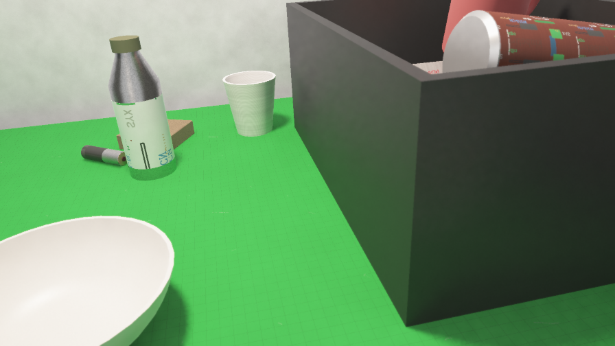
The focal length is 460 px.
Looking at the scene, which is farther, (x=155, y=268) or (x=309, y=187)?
(x=309, y=187)

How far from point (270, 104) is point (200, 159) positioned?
12.6cm

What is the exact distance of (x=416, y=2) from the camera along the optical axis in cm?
60.9

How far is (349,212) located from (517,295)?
0.503 ft

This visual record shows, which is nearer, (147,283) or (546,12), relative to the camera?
(147,283)

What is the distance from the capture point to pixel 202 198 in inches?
19.05

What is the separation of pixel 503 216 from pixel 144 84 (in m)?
0.378

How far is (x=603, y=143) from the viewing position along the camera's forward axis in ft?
0.908

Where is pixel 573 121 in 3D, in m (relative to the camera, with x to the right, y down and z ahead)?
(0.155, -0.030, 0.265)

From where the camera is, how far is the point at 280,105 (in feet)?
2.473

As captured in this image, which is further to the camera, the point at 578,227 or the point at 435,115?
the point at 578,227

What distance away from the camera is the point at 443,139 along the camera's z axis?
0.823ft

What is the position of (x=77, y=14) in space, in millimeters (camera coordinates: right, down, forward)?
(-359, -248, 711)

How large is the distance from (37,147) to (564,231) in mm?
649

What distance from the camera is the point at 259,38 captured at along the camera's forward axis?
78.4 cm

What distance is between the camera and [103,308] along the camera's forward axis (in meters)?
0.335

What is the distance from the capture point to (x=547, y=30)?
30.7 centimetres
